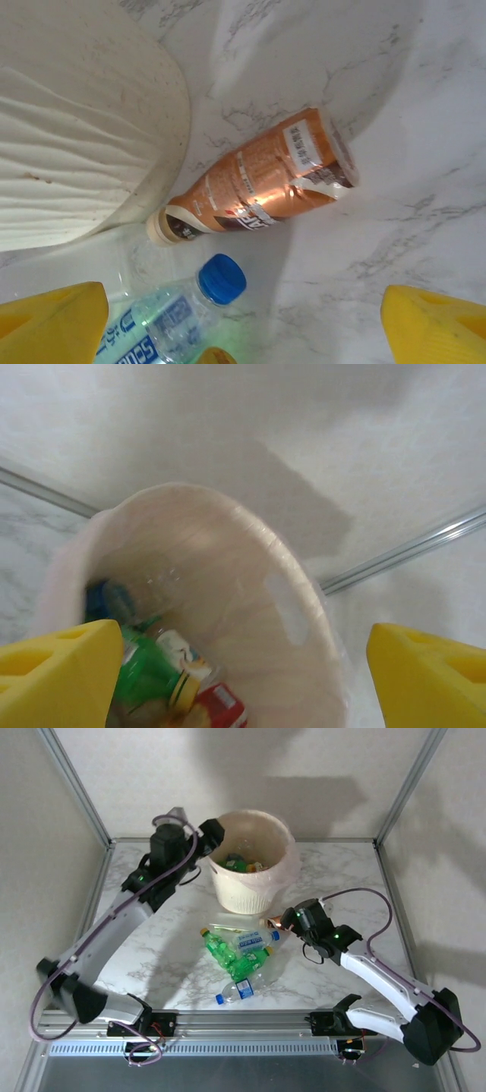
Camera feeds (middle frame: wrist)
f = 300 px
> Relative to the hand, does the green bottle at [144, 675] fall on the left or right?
My answer: left.
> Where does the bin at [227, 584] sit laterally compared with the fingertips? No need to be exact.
2 centimetres left, roughly.
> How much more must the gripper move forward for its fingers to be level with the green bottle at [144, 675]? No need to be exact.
I'd say 11 centimetres.
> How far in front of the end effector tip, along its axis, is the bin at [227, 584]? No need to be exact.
The bin at [227, 584] is 24 centimetres ahead.
